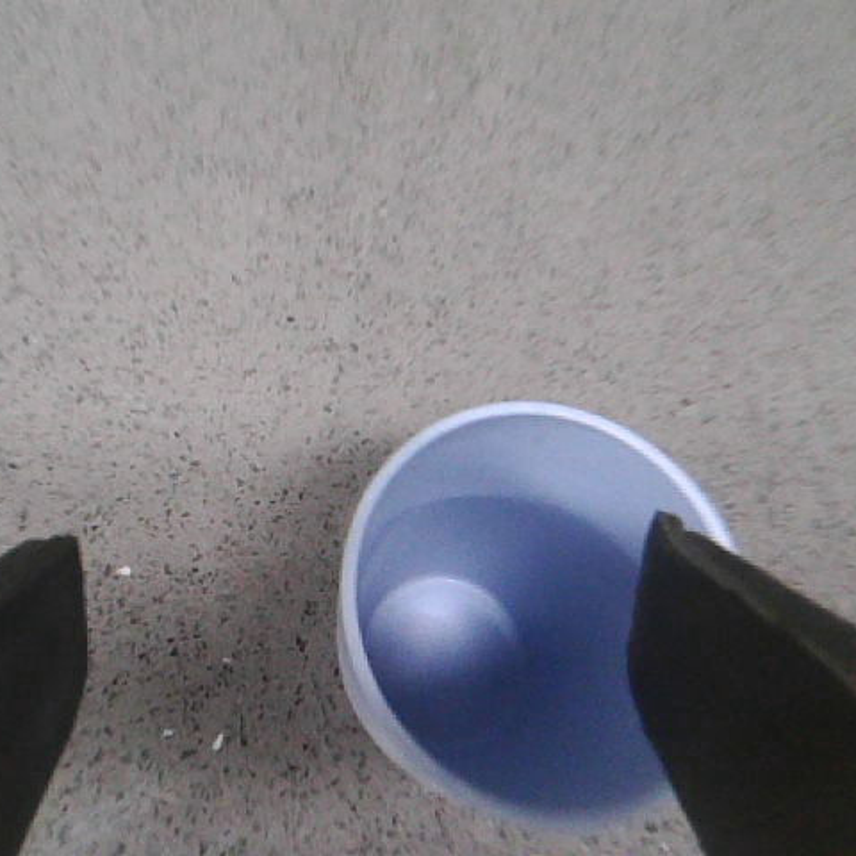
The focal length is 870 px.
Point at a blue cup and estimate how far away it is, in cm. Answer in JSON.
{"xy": [494, 543], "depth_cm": 24.7}
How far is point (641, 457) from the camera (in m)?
0.181
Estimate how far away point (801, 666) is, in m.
0.077
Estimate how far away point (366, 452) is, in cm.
28.6
